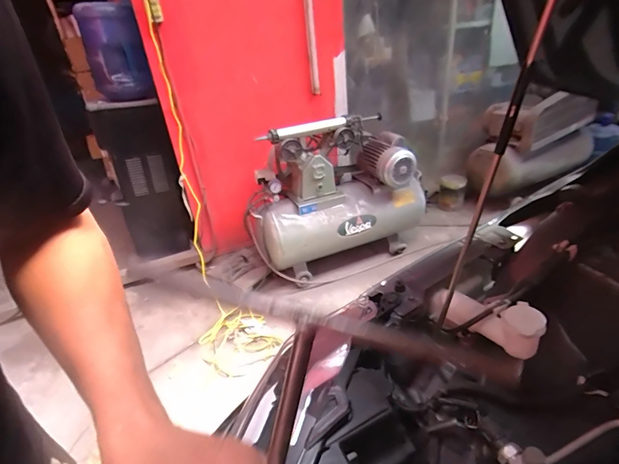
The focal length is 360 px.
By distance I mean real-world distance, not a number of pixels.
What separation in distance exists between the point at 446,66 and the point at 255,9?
39.74 inches

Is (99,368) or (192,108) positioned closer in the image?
(99,368)

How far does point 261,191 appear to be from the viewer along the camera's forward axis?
1607mm

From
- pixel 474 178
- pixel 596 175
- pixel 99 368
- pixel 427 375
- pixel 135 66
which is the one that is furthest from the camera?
pixel 474 178

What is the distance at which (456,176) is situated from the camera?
2.093 metres

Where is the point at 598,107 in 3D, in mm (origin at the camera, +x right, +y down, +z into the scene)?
(1441, -623, 1783)

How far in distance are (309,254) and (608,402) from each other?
1231 mm

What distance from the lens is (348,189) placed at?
172.5cm

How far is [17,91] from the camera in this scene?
22.1 cm

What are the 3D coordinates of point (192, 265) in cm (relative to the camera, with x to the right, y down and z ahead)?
(-62.5, 17.9, 190.5)

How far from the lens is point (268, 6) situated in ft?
5.050

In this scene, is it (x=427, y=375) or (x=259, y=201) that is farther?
(x=259, y=201)

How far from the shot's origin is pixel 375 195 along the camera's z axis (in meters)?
1.689

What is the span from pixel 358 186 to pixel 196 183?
776mm

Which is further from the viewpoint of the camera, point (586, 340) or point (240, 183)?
point (240, 183)

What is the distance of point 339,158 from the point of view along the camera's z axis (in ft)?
6.265

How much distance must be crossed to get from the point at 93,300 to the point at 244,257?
1.542 m

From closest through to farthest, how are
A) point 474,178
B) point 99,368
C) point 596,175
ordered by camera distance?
point 99,368 < point 596,175 < point 474,178

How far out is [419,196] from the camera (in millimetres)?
1767

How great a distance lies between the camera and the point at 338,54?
5.440ft

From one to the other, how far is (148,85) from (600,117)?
7.324 feet

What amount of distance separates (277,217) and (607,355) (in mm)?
1260

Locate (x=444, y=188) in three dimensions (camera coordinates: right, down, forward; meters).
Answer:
(0.779, -0.249, 2.064)
